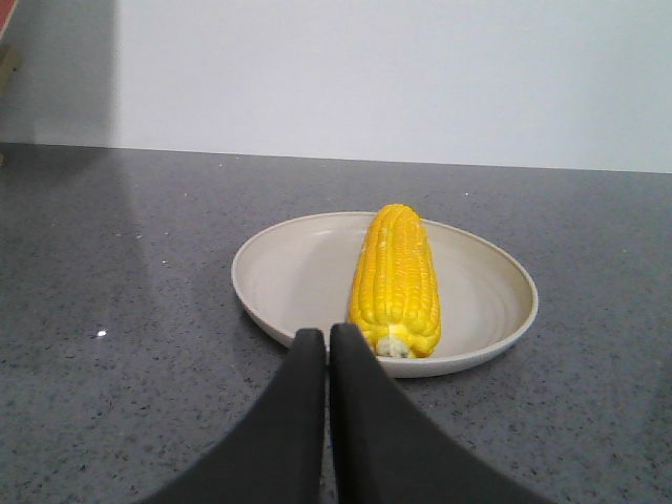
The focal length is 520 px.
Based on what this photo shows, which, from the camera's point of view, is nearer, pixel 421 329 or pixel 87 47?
pixel 421 329

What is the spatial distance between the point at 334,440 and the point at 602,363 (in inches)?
9.82

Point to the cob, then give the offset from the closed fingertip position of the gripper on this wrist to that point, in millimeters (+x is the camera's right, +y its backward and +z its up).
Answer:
(397,281), offset (39, -162, 1)

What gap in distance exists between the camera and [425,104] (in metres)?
0.625

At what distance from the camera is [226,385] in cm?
26.3

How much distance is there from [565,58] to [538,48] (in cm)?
3.5

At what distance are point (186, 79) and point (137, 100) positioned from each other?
0.221 ft

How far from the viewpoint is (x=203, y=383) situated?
0.865 ft

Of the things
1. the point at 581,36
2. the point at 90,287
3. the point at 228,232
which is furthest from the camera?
the point at 581,36

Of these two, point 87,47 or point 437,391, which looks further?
point 87,47

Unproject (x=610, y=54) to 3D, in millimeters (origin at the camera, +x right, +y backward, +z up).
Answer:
(327, -599, 202)

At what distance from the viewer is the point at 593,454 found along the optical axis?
0.232 m

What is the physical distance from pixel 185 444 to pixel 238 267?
0.127 m

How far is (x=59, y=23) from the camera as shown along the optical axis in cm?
59.5

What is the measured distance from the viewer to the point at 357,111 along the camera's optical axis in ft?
2.065

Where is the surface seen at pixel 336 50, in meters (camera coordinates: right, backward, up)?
(0.012, -0.602, 0.208)

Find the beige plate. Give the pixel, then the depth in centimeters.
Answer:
[282, 272], 36.2 centimeters

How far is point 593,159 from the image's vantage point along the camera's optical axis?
0.651 metres

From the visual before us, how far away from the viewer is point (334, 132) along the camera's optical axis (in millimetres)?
641
